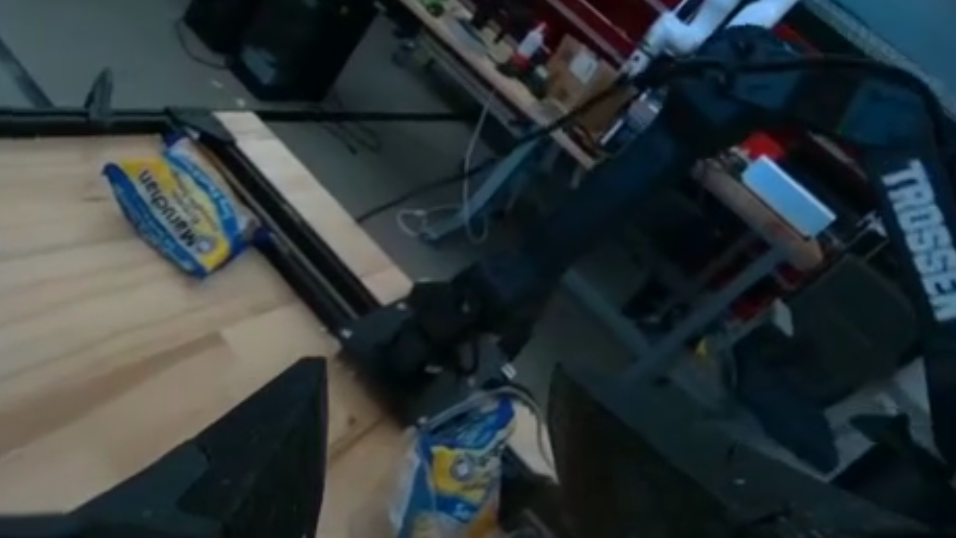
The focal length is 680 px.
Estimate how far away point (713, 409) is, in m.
3.164
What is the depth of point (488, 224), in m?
3.429
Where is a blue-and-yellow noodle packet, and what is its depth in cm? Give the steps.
Location: (182, 211)
Endpoints: (143, 159), (226, 264)
Apparent span = √((226 - 143)² + (264 - 159)²) = 134 px
True span ≈ 11.8 cm
Distance = focal length · true span / apparent span = 680 · 11.8 / 134 = 59.9 cm
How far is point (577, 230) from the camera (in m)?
0.527
